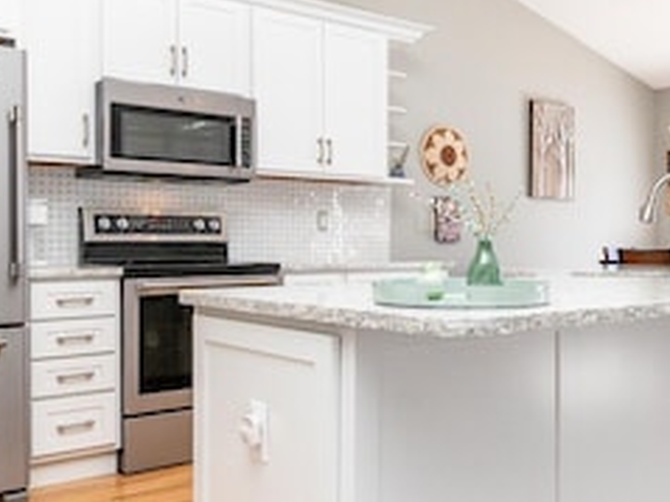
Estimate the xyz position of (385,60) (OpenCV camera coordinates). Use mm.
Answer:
(323, -1111, 4856)

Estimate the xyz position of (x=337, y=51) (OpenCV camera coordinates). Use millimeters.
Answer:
(45, -1099, 4641)

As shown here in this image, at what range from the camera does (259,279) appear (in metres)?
4.11

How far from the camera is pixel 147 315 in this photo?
3.79 meters

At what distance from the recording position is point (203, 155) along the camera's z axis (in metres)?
4.12

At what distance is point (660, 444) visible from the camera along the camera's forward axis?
2.04 metres

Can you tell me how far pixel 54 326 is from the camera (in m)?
3.58

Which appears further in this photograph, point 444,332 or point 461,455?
point 461,455

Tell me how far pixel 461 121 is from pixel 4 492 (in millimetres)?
3721

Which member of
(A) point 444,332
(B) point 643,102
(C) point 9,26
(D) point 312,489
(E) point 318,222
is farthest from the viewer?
(B) point 643,102

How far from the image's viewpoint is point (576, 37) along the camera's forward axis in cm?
648

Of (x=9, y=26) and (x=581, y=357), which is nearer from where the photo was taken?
(x=581, y=357)

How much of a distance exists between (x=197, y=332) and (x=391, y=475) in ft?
2.19

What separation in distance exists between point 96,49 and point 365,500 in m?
3.02

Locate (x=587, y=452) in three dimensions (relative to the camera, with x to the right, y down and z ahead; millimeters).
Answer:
(598, 474, 1874)

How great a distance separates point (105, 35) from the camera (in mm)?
3959

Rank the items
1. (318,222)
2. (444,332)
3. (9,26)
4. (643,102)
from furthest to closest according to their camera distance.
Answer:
(643,102) > (318,222) > (9,26) > (444,332)

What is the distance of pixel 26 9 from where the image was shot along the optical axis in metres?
3.77

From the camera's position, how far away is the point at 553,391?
1.80m

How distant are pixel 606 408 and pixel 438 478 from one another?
557 millimetres

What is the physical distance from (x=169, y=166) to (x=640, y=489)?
2699 millimetres

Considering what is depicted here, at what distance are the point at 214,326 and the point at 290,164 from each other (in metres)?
2.64

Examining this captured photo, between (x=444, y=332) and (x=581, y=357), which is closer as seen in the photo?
(x=444, y=332)
